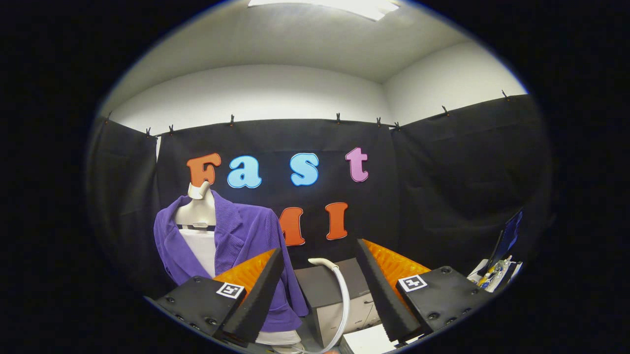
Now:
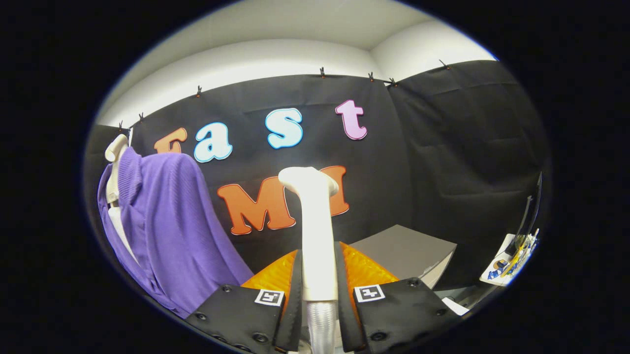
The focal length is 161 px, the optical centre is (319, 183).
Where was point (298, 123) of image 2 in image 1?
[315, 166]
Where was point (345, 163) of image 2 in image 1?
[348, 201]
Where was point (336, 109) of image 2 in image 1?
[346, 156]
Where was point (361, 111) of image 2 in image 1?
[366, 157]
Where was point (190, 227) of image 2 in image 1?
[275, 245]
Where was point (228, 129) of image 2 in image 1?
[258, 163]
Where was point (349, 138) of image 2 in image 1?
[353, 181]
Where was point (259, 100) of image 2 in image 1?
[285, 141]
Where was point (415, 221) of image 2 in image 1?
[401, 248]
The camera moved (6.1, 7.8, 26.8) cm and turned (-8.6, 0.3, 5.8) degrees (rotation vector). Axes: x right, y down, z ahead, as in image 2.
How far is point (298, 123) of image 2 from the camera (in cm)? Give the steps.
In image 1: (315, 166)
Lens distortion: too large to triangulate
Depth by eye ≈ 83.5 cm
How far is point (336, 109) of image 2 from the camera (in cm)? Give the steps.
In image 1: (346, 156)
Lens distortion: too large to triangulate
Depth by eye ≈ 89.4 cm
